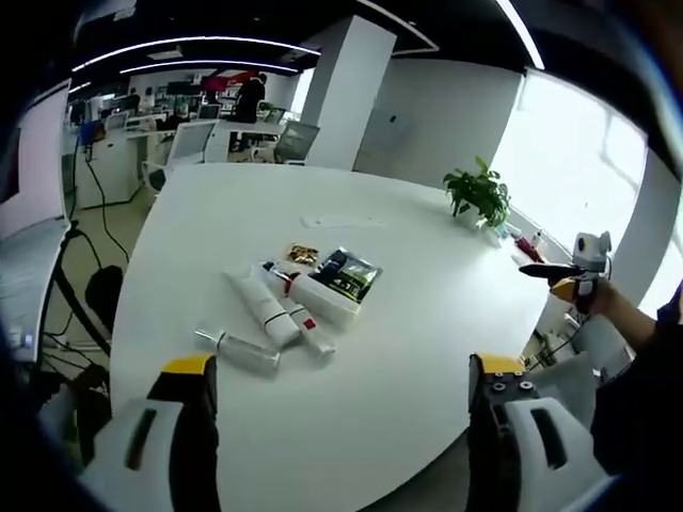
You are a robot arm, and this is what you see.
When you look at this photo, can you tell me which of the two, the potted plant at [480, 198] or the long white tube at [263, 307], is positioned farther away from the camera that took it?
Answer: The potted plant lies farther out.
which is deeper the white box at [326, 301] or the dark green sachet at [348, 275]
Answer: The dark green sachet lies farther out.
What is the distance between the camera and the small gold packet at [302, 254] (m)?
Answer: Approximately 0.485 m.
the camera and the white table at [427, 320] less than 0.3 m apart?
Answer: no
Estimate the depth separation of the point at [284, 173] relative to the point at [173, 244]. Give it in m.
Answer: 0.522 m, approximately.
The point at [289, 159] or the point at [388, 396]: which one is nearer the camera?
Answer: The point at [388, 396], I think.
